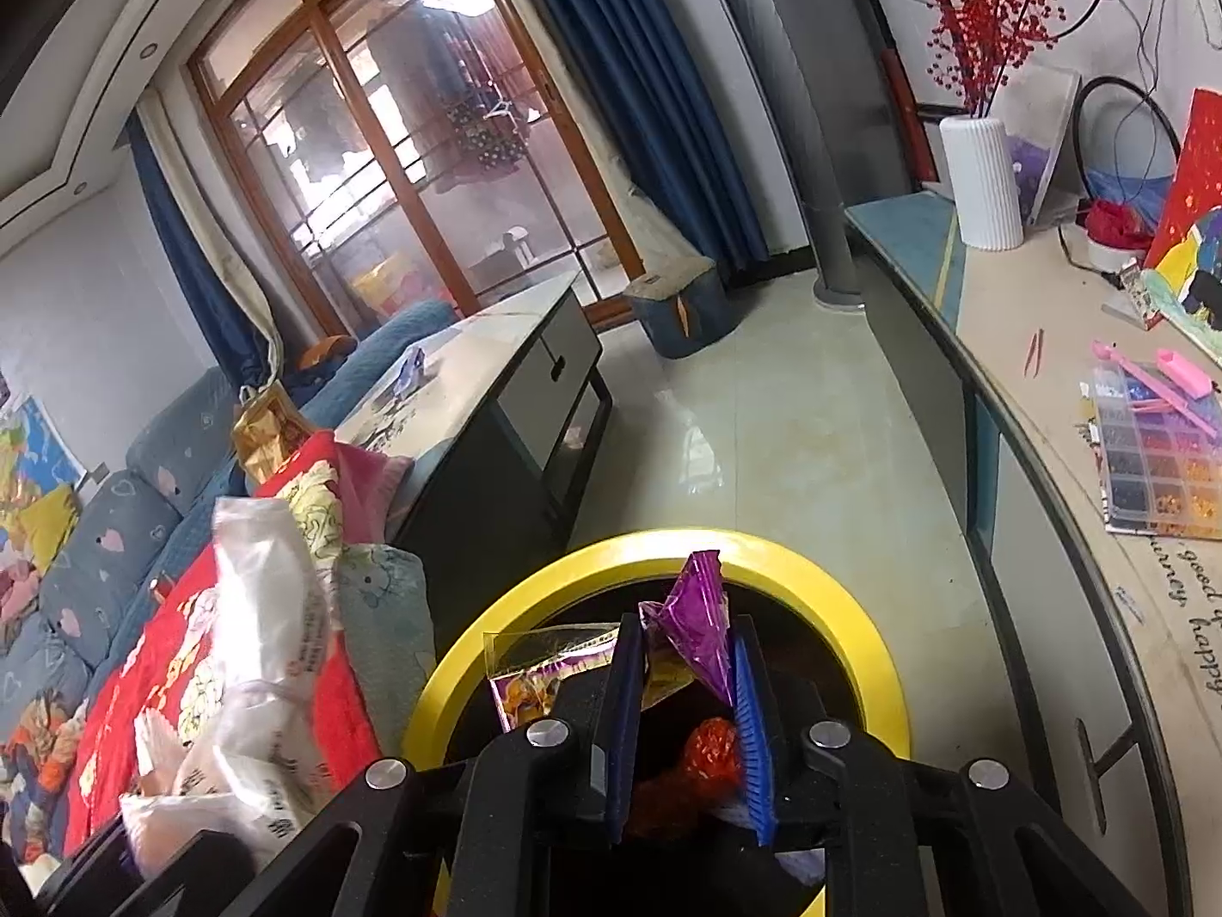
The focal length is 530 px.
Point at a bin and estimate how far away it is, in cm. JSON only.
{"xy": [680, 303], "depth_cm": 151.9}
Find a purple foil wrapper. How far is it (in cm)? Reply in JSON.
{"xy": [695, 621], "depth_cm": 11.3}
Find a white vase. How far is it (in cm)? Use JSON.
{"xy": [977, 144], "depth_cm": 49.3}
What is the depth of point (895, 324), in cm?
77.2
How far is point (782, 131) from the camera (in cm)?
122.2
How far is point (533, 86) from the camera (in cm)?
157.0
